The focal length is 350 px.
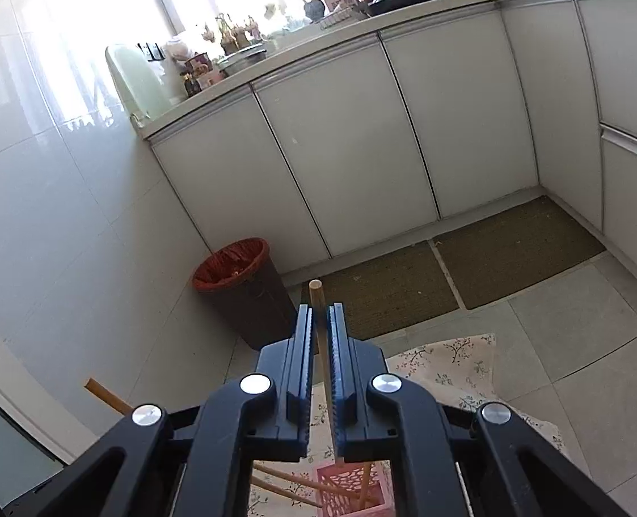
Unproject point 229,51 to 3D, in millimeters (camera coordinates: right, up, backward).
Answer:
(-406, 920, -1336)

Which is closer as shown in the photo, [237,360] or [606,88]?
[606,88]

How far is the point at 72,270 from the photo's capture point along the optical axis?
62.0cm

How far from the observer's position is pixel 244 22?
1.312 m

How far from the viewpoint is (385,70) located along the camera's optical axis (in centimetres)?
88.8

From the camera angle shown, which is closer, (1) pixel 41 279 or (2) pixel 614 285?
(1) pixel 41 279

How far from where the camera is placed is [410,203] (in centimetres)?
112.4

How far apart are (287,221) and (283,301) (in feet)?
0.881

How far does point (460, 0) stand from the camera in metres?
0.739

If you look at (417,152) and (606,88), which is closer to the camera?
(606,88)

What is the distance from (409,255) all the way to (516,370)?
60.0 cm

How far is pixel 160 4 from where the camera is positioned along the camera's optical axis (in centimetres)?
126.0

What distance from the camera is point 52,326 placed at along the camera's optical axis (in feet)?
1.734

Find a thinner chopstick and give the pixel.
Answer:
(322, 350)

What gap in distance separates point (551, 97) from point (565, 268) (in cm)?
49.2

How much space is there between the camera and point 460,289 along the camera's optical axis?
971 mm

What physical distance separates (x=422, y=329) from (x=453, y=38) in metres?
0.847

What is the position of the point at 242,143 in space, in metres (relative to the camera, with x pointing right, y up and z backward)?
(-0.235, 0.353, -1.019)
